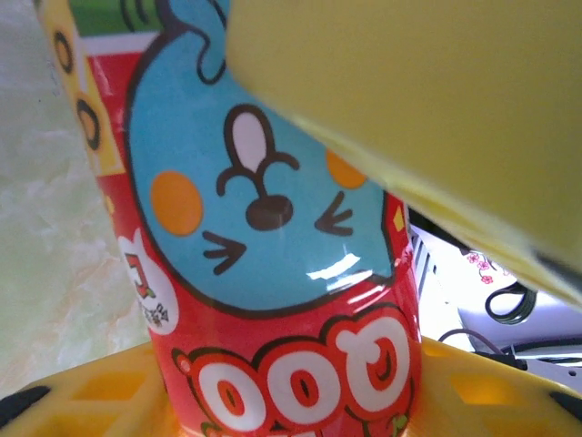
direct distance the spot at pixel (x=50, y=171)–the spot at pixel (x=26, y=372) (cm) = 12
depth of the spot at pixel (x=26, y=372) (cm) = 19
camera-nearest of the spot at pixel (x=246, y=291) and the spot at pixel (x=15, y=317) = spot at pixel (x=246, y=291)
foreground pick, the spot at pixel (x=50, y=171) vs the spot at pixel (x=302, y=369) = spot at pixel (x=302, y=369)
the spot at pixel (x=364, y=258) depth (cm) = 6
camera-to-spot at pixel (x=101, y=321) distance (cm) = 22
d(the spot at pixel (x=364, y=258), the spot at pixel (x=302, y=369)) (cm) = 2
